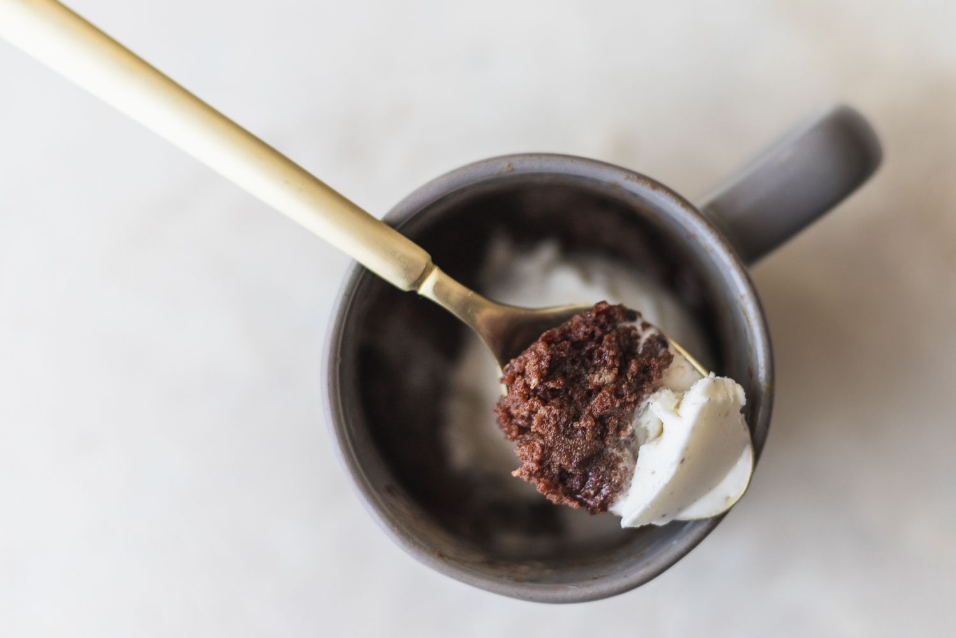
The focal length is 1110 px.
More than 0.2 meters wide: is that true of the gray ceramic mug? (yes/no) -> No
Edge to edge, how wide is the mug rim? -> 0.081 meters
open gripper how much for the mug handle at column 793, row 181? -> 0.015 meters
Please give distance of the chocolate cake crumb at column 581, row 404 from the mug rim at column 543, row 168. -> 0.044 meters
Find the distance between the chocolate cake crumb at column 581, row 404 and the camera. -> 0.206 meters
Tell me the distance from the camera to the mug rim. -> 0.201 meters
